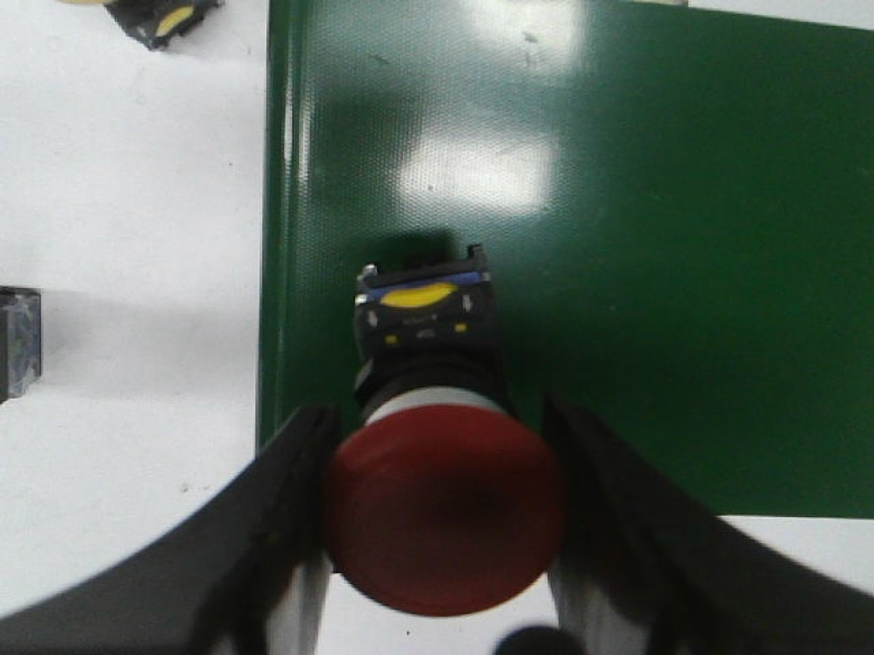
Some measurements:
Query: What's the range from the camera to the yellow button at pixel [404, 299]?
Result: 0.133 meters.
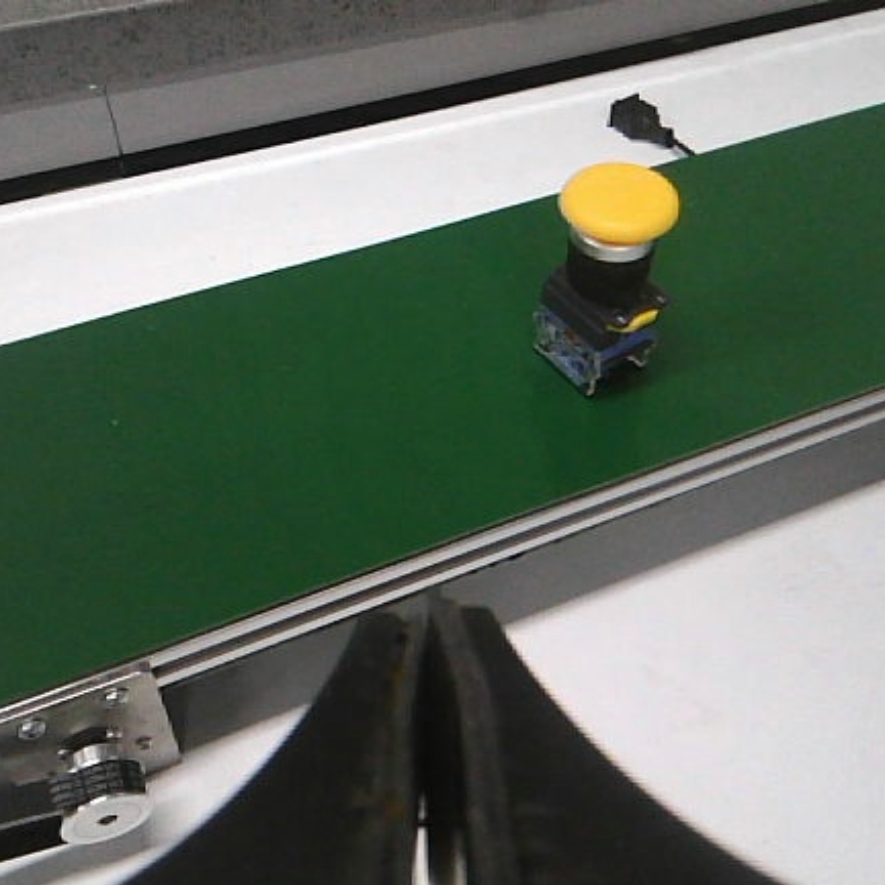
Query: What's the range from the camera to the yellow button?
Result: 0.308 meters.
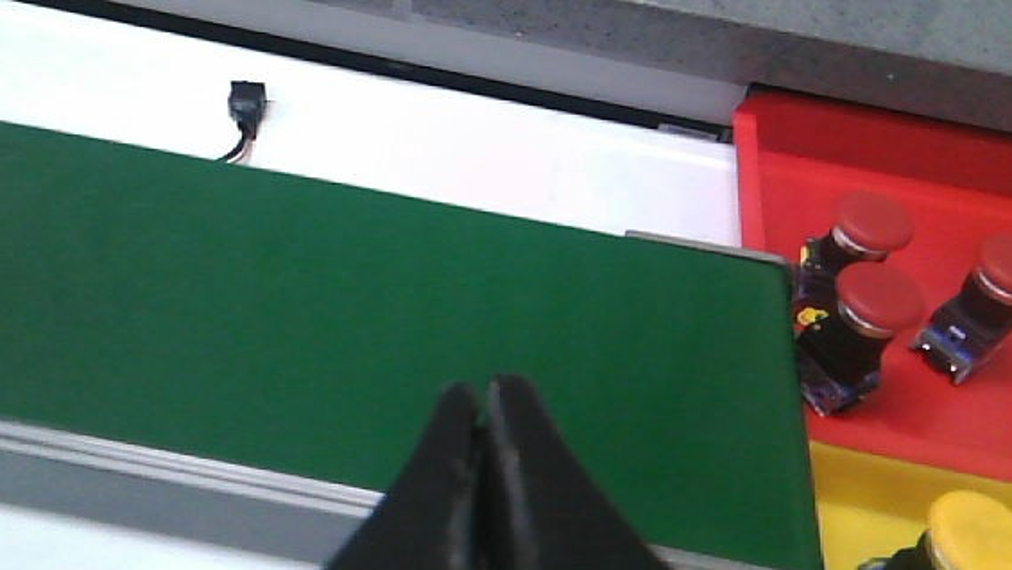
Query: What's the range from the camera to the red tray at pixel [969, 183]?
Result: 0.563 meters.
